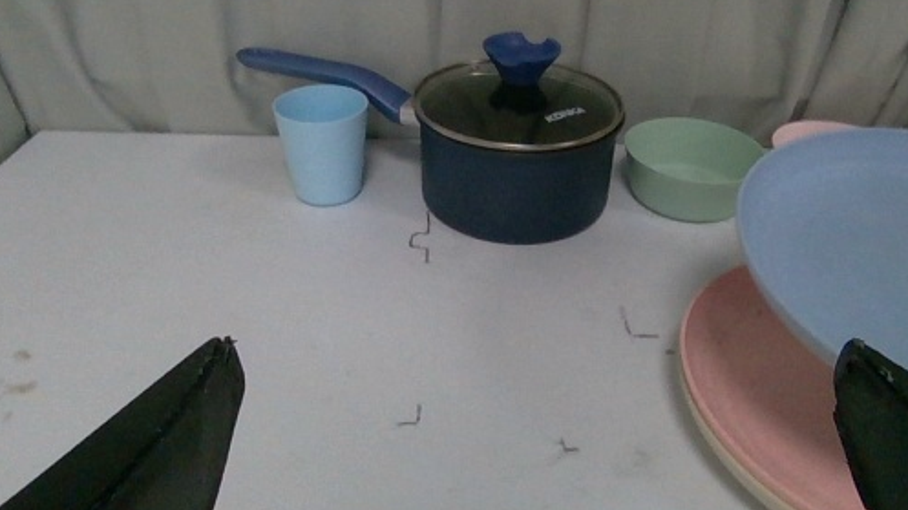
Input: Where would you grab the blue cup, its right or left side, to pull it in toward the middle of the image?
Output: right
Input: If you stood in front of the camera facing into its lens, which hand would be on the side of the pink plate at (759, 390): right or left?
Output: left
